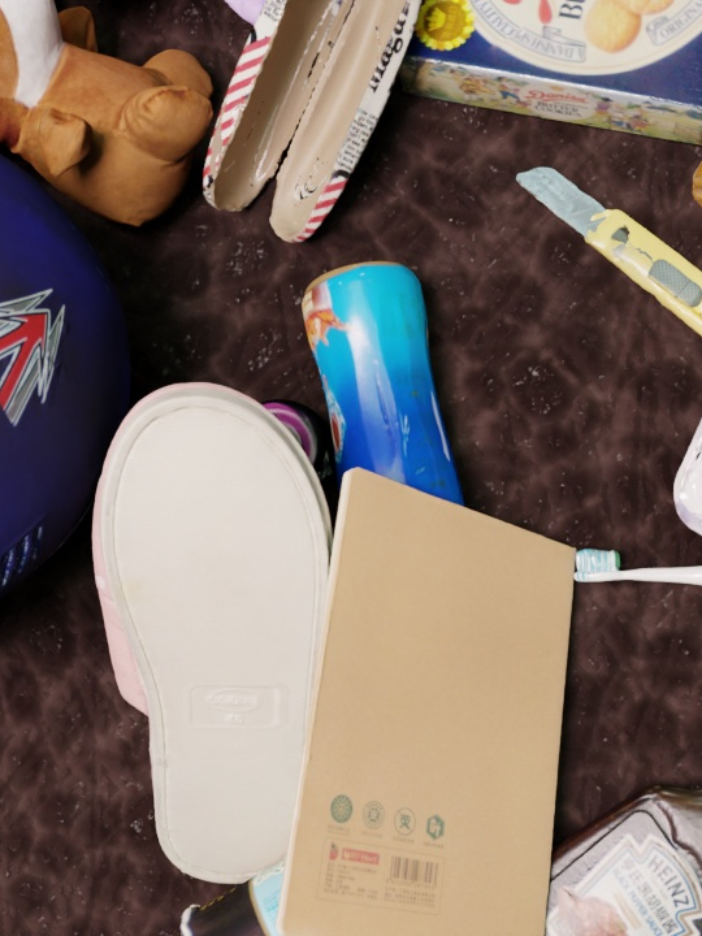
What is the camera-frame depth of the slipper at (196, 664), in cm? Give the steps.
Edges: (221, 384), (183, 872)
Real span parallel to the image plane ≈ 24.1 cm
Span in the image = √((221 - 183)² + (872 - 384)²) = 489 px
Focal length ≈ 1190 px
Depth = focal length × real span / span in the image = 1190 × 24.1 / 489 = 58.6 cm
